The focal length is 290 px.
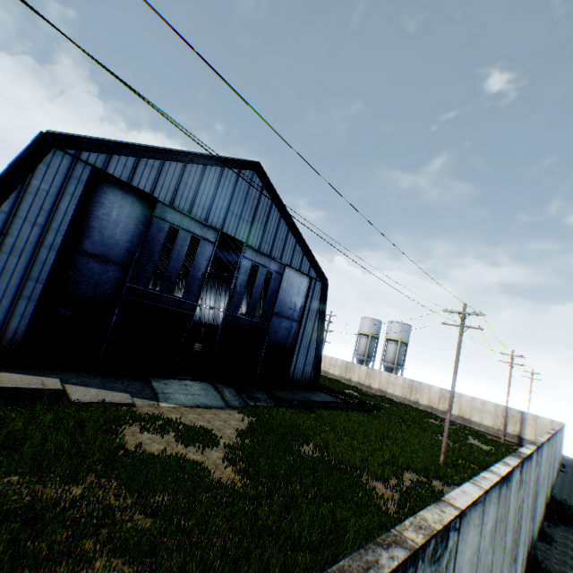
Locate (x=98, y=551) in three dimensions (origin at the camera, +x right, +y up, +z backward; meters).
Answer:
(-3.83, -5.39, -5.82)

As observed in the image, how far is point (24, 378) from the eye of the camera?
40.0ft

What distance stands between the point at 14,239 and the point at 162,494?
43.6 ft

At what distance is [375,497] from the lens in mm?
11203

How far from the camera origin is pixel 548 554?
33.7 ft

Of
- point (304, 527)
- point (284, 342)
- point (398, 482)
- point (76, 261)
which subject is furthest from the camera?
point (284, 342)

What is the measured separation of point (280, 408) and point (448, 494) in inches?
676

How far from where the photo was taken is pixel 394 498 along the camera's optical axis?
10.9 metres

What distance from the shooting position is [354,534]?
314 inches

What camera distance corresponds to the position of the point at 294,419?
1786cm

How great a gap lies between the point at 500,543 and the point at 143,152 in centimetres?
2106

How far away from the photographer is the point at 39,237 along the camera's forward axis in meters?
13.9

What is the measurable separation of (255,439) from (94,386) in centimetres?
830

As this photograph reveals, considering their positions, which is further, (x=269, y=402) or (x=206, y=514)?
(x=269, y=402)

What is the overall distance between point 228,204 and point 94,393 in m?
14.3

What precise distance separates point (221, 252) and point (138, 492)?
31960 millimetres

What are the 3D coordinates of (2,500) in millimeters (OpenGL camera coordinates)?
(-5833, -4382, -5879)

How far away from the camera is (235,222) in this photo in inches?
848

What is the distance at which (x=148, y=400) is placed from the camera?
15.0 metres

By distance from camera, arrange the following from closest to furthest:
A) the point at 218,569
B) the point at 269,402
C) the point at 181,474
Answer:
the point at 218,569
the point at 181,474
the point at 269,402

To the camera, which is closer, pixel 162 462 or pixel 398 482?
pixel 162 462

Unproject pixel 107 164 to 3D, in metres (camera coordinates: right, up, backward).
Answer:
(-9.81, 6.71, -15.73)

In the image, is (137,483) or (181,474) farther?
(181,474)
